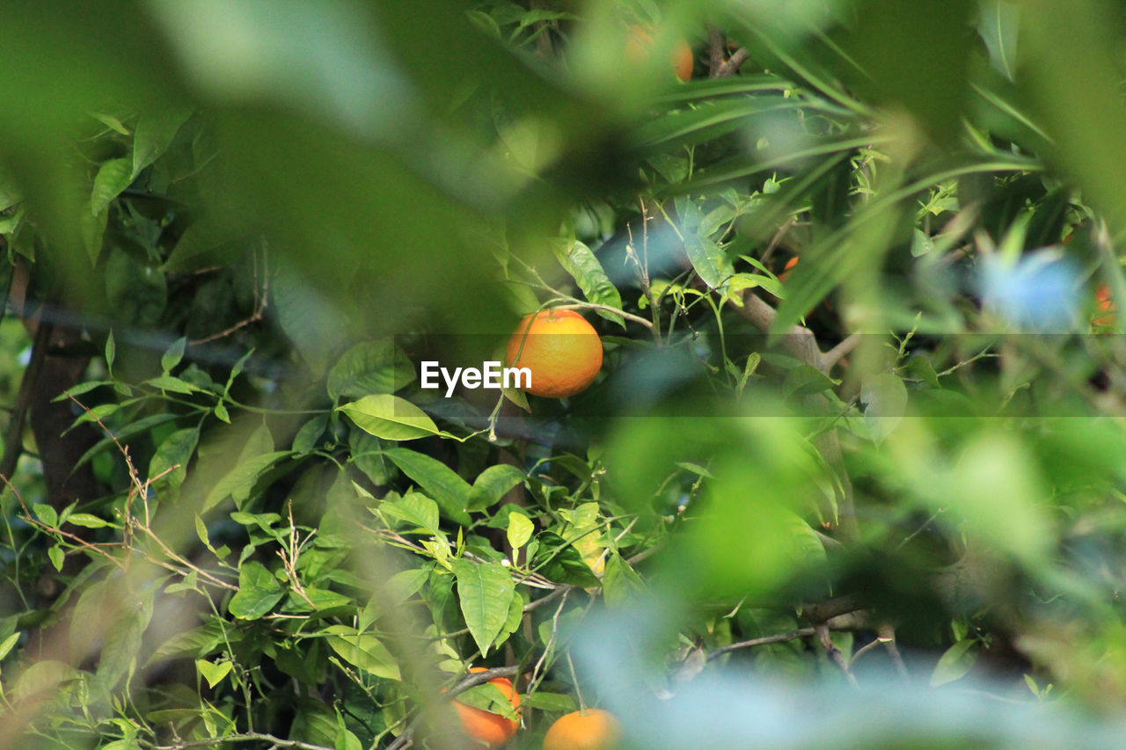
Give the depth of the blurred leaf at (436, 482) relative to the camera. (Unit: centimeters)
Looks like 109.2 centimeters.
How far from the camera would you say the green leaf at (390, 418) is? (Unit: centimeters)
104.4 centimeters from the camera.
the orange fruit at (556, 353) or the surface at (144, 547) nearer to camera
Going with the orange fruit at (556, 353).
